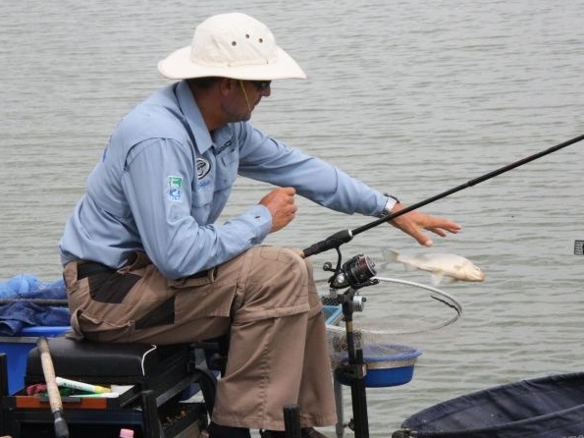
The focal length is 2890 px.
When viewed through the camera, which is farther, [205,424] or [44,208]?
[44,208]

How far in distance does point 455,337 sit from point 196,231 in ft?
20.5

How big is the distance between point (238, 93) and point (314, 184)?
1.29 meters

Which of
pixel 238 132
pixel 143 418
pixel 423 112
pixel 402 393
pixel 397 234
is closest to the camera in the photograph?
pixel 143 418

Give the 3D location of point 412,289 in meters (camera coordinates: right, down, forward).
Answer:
(0.61, 0.35, 14.57)

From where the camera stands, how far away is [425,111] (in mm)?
21474

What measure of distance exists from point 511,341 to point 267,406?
20.8 feet

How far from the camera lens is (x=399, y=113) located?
21456mm

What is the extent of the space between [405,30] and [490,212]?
9.32 m

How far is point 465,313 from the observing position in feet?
46.6

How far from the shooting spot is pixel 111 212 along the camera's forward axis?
24.5ft

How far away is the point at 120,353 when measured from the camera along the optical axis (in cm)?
726

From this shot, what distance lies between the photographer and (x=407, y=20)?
27089mm

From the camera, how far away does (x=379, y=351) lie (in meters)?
9.02

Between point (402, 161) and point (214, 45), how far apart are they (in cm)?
1173

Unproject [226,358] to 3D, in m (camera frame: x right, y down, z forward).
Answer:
(-0.18, 0.38, 7.78)

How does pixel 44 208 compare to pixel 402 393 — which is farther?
pixel 44 208

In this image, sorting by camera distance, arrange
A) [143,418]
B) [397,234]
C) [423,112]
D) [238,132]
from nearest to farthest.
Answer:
[143,418]
[238,132]
[397,234]
[423,112]

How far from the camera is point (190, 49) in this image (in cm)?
758

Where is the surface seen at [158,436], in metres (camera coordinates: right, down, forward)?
(-0.32, 0.52, 6.98)

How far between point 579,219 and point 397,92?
19.8 ft

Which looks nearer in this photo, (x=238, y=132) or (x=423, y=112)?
(x=238, y=132)

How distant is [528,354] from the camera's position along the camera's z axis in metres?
13.2
